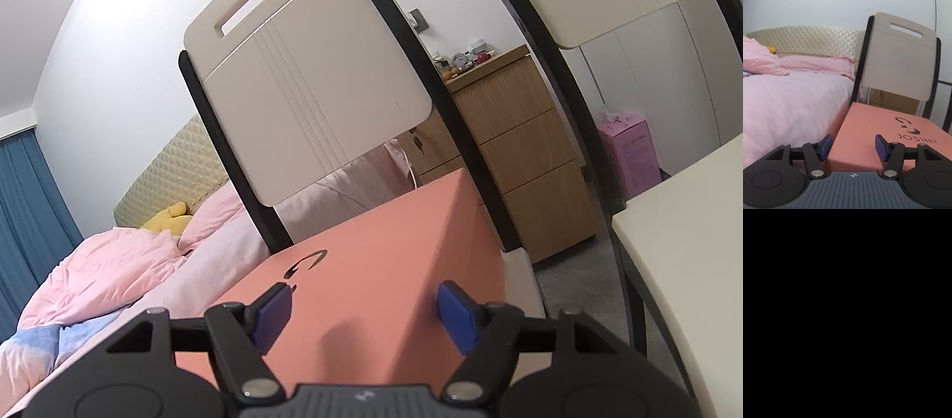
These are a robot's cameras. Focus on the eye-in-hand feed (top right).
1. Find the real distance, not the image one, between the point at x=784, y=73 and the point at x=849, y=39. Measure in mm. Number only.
849
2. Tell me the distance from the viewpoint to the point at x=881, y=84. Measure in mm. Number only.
446
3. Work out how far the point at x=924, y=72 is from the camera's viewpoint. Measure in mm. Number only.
414
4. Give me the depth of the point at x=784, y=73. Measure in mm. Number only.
518
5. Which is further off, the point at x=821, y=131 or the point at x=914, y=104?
point at x=914, y=104
